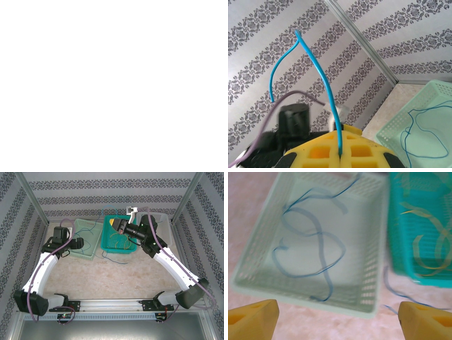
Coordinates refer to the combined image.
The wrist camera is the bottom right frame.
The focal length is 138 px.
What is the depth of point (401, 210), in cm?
29.1
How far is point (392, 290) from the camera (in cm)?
34.5
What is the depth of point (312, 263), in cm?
33.2
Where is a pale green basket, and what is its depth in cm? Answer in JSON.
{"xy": [371, 277], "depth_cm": 28.5}
